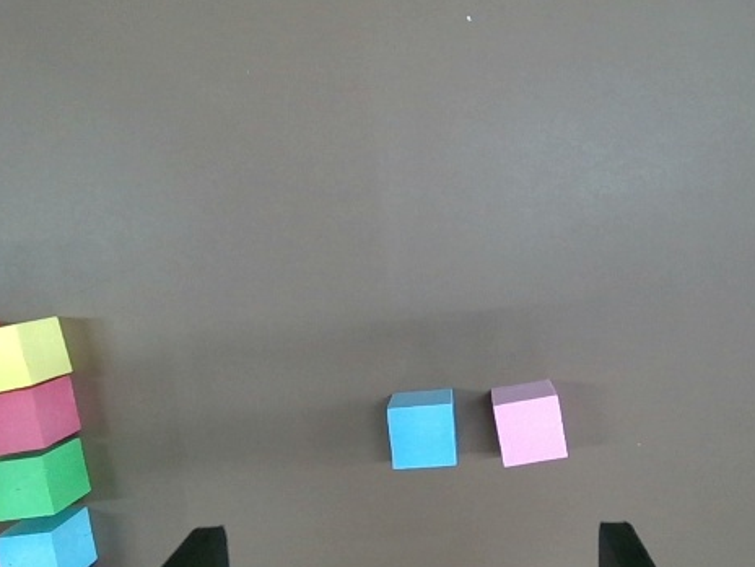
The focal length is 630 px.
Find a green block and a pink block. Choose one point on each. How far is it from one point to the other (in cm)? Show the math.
Green block: at (31, 483), depth ≈ 60.3 cm
Pink block: at (20, 421), depth ≈ 59.5 cm
Difference across the image ≈ 6.2 cm
Depth difference = 60.3 - 59.5 = 0.8 cm
Total distance = sqrt(difference across the image^2 + depth difference^2) = sqrt(6.2^2 + 0.8^2) = 6.3 cm
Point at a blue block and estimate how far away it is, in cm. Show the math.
Position in the image: (422, 417)
Opposite edges: (419, 392), (424, 467)
Size in the image = sqrt((424 - 419)^2 + (467 - 392)^2) = 75 px
True size ≈ 7.1 cm
Depth = focal length * true size / size in the image = 630 * 7.1 / 75 = 59.6 cm
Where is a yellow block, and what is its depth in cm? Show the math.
Position in the image: (20, 356)
Opposite edges: (7, 327), (19, 387)
Size in the image = sqrt((19 - 7)^2 + (387 - 327)^2) = 61 px
True size ≈ 5.8 cm
Depth = focal length * true size / size in the image = 630 * 5.8 / 61 = 59.9 cm
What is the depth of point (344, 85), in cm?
60.8
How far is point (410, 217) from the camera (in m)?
0.622
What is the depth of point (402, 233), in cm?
62.4
